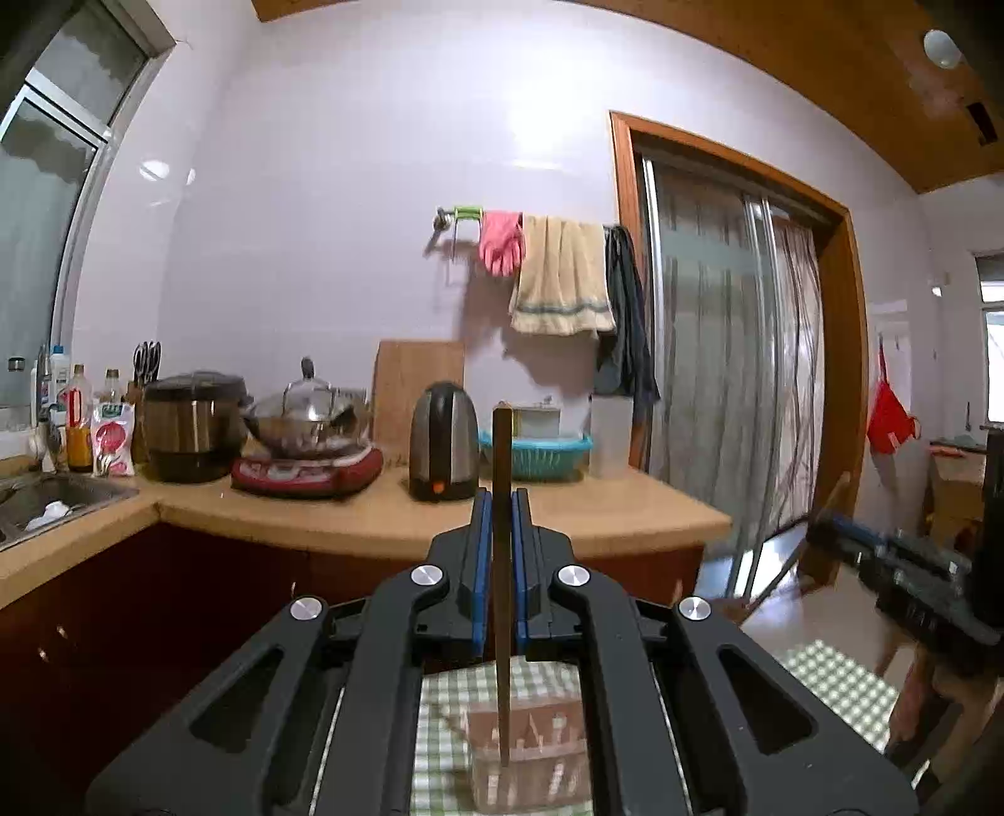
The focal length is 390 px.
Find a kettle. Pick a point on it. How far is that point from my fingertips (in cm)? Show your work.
Where the fingertips would meet: at (500, 505), depth ≈ 13.1 cm
Kettle: at (444, 454), depth ≈ 72.3 cm
Ahead = object depth - fingertip depth = 72.3 - 13.1 = 59.2 cm
Right of the fingertips ≈ -10.7 cm
Down from the fingertips ≈ 5.9 cm
Straight-line distance = sqrt(ahead^2 + right^2 + down^2) = sqrt(59.2^2 + (-10.7)^2 + 5.9^2) = 60.4 cm
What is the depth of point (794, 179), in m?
1.256
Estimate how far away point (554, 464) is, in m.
0.890
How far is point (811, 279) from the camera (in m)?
1.539
